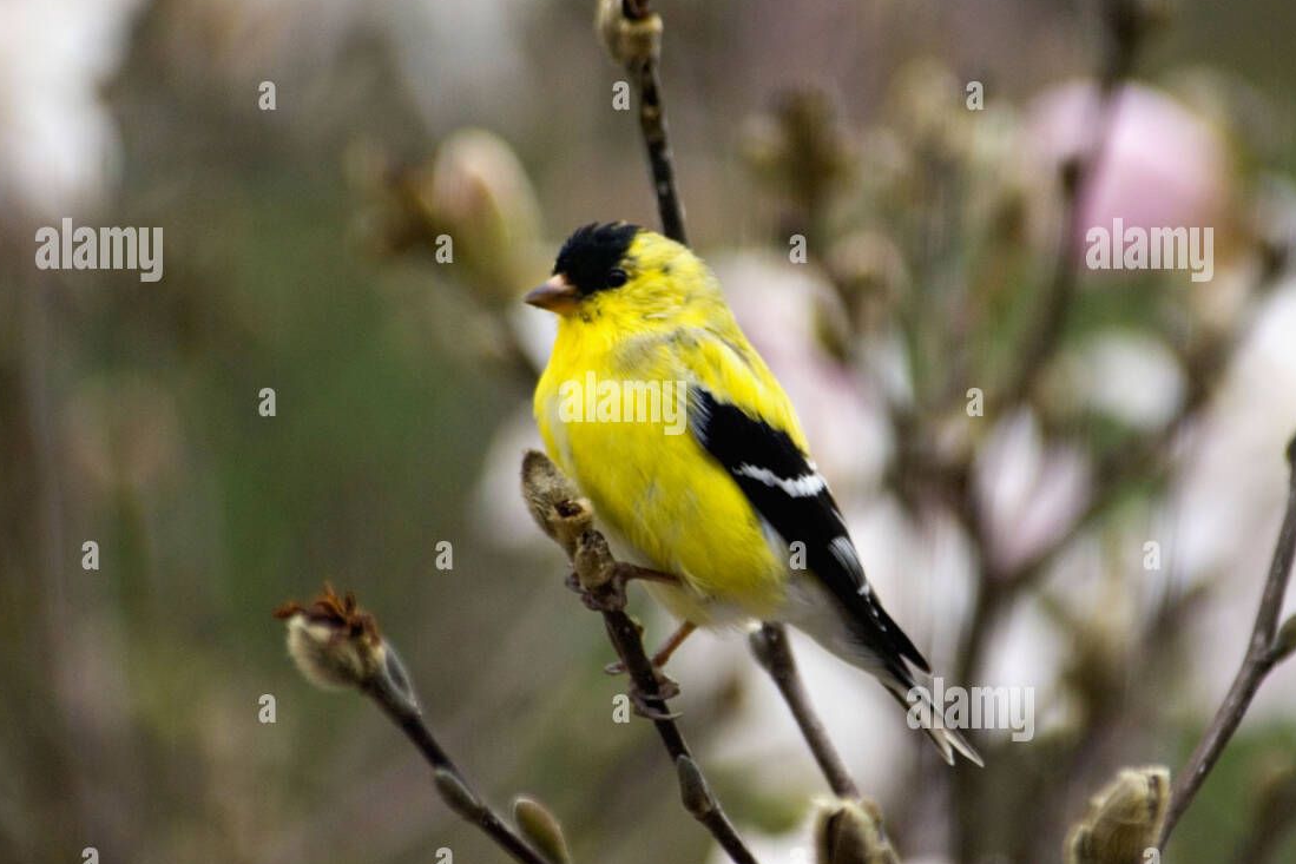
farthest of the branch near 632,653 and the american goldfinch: the american goldfinch
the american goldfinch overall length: 13.5 centimeters
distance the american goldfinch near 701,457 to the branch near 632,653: 12.2 centimeters
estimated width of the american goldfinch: 4.7 centimeters
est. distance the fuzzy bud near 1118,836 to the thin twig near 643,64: 14.9 centimeters
